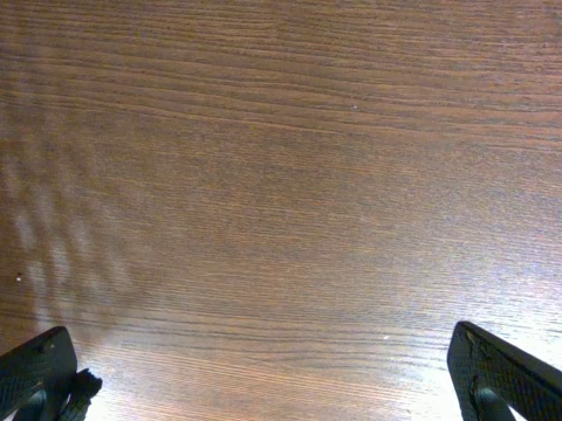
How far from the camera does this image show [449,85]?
229 millimetres

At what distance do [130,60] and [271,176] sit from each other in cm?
11.6

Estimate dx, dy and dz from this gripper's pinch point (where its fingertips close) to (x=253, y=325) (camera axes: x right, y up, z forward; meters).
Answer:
(-0.015, -0.050, 0.180)

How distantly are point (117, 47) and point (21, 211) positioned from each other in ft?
0.453

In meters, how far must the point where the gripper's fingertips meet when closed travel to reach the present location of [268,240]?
0.165

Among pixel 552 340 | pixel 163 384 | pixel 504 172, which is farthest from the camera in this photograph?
pixel 163 384

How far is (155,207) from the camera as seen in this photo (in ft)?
0.852

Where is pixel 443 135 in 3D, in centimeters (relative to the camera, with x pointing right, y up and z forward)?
(9.9, 4.6, 23.6)

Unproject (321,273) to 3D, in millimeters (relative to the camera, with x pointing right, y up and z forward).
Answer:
(27, -43, 262)

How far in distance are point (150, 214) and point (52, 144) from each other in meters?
0.083

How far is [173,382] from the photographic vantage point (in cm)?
29.2

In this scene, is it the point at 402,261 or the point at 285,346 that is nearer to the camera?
the point at 402,261

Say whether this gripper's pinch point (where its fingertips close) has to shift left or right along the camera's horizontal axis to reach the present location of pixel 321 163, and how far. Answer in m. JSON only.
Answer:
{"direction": "right", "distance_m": 0.031}

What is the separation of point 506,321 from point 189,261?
221mm

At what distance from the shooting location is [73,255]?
0.895ft

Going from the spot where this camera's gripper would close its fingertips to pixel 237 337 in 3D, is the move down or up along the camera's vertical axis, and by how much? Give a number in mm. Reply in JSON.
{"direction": "down", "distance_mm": 60}

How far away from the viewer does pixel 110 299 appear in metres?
0.279

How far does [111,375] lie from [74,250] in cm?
10.6

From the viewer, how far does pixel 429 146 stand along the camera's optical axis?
0.781ft

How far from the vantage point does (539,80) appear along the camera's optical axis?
0.225 meters

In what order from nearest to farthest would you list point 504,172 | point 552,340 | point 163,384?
1. point 504,172
2. point 552,340
3. point 163,384

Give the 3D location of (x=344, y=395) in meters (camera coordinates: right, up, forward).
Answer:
(0.047, -0.138, 0.283)

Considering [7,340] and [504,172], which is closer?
[504,172]

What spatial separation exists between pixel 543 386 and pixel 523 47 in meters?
0.219

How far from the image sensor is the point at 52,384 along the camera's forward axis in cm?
8.3

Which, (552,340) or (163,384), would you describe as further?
(163,384)

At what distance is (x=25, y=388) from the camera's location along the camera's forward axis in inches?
2.92
